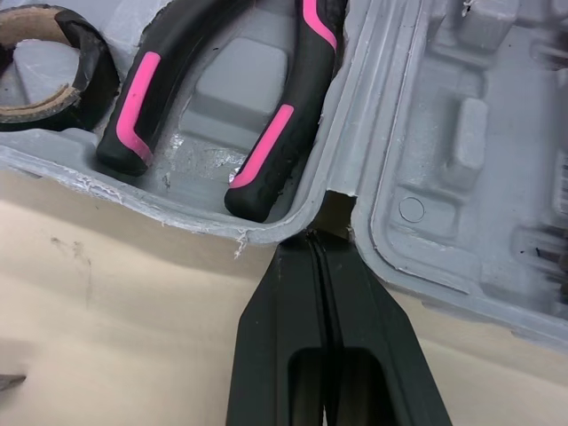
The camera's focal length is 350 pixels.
Prompt: Please report the distance between the lens and pixel [66, 268]. A rough figure will do.
Response: 107 mm

Prompt: Tell me how much more distant pixel [445, 83] is than pixel [324, 201]. A rough figure will do.
Response: 29 mm

Prompt: What distance is pixel [160, 361] from the camera at? A rough figure will do.
Response: 99 mm

Prompt: Taking depth into account, what's the distance between pixel [13, 224] and pixel [324, 201]? A rough figure will do.
Response: 98 mm

